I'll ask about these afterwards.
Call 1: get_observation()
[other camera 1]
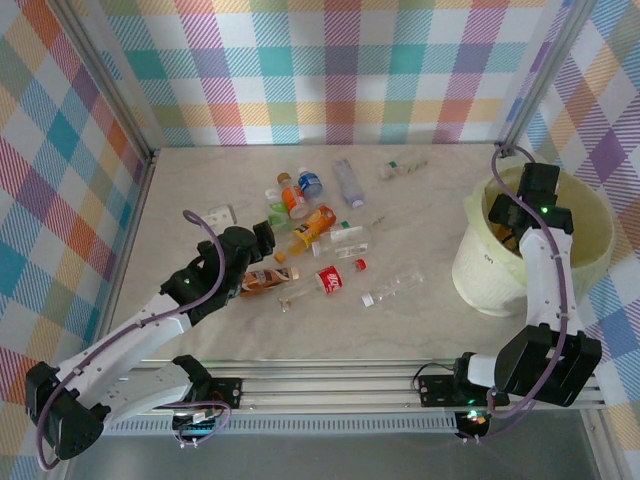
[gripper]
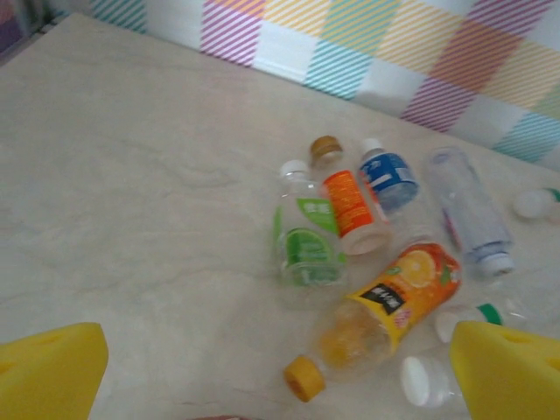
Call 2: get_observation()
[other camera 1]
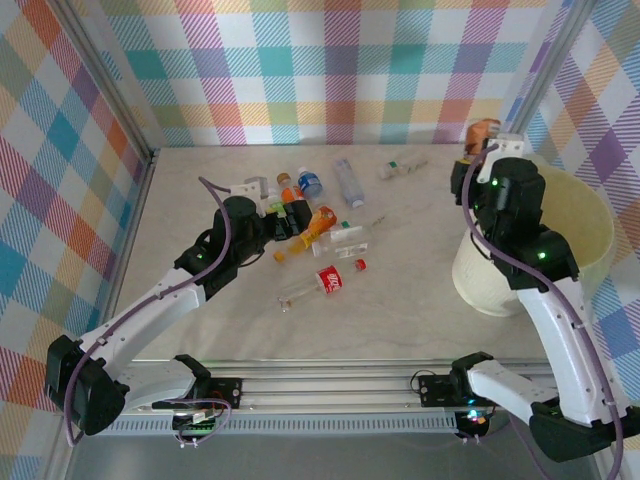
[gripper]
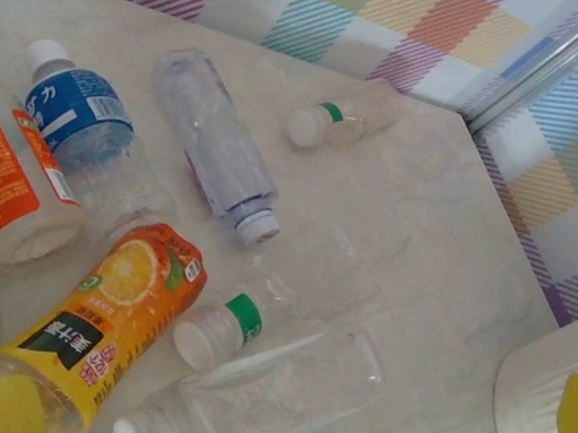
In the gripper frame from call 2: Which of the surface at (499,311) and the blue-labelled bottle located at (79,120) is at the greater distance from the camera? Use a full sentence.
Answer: When the surface at (499,311) and the blue-labelled bottle located at (79,120) are compared by camera distance, the farther is the surface at (499,311).
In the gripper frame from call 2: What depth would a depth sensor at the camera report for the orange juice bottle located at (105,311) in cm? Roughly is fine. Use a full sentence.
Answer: The z-distance from the camera to the orange juice bottle located at (105,311) is 29 cm.
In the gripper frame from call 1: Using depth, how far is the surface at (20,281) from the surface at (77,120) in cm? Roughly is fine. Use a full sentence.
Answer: The distance separating the surface at (20,281) and the surface at (77,120) is roughly 21 cm.
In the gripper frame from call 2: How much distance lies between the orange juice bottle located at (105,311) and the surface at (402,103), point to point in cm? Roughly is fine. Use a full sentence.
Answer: The direct distance between the orange juice bottle located at (105,311) and the surface at (402,103) works out to 56 cm.
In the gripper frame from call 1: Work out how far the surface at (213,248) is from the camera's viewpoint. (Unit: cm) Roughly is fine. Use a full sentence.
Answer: The surface at (213,248) has a depth from the camera of 35 cm.
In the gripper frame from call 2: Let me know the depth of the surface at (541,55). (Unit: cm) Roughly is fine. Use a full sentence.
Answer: The camera sees the surface at (541,55) at a depth of 76 cm.
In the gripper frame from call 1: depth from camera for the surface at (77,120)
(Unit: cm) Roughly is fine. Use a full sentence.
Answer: Relative to the camera, the surface at (77,120) sits at a depth of 41 cm.
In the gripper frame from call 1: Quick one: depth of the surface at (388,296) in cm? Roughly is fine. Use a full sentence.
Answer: The distance from the camera to the surface at (388,296) comes out to 30 cm.
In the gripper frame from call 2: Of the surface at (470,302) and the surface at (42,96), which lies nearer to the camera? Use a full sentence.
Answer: When the surface at (470,302) and the surface at (42,96) are compared by distance to the camera, the closer is the surface at (42,96).
